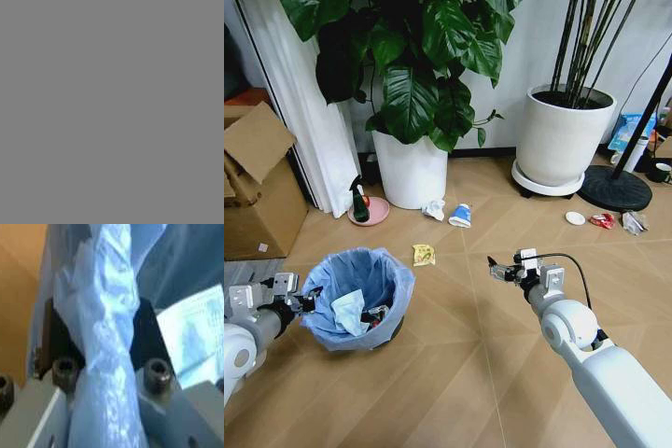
At what distance from the camera does pixel 223,254 appear? approximately 8.2 inches
How far does the camera sit from pixel 75,314? approximately 3.8 inches
How do pixel 60,310 and pixel 18,228 compare, which is closer to the camera? pixel 60,310
If you measured straight from pixel 194,239 to pixel 145,228 with a ruler, what would you get? approximately 4.1 inches
How far is pixel 66,311 from me, looking through this camera? approximately 3.9 inches
Which sits closer to the camera, pixel 145,228 or pixel 194,239, in this frame? pixel 145,228
Between pixel 18,228 and pixel 66,311, how far is it? approximately 17.7 inches
